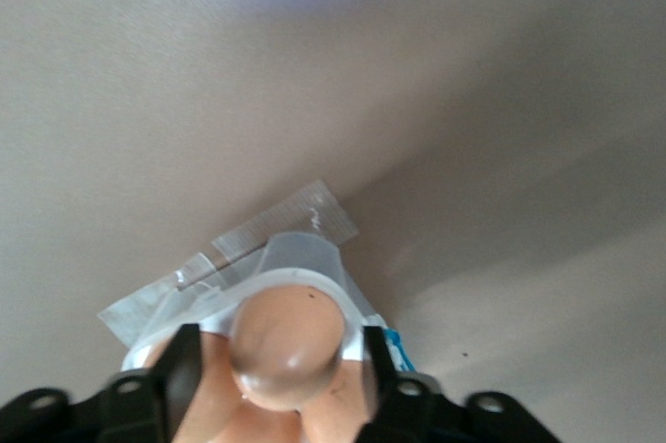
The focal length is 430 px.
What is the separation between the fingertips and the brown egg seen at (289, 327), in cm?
roughly 1.9 cm
